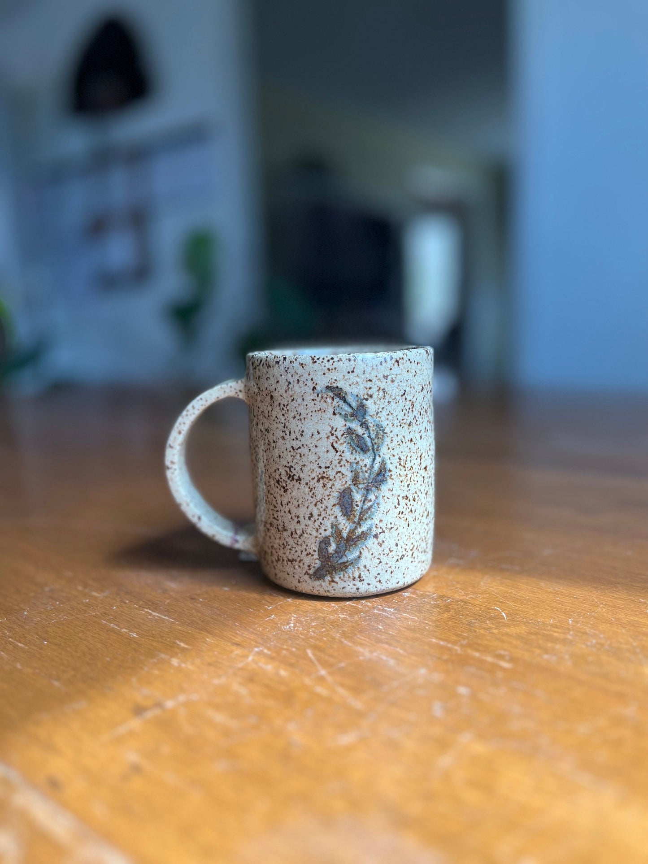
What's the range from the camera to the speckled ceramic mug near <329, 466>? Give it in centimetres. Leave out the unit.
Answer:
39.9
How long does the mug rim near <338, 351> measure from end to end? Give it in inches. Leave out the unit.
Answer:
3.2
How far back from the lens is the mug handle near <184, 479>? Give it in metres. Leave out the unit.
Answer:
0.438
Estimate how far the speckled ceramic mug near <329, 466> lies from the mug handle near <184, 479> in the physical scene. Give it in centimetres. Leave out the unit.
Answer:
7.6
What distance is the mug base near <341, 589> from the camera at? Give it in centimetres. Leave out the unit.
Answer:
40.4
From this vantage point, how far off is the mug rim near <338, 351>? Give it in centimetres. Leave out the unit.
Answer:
44.7
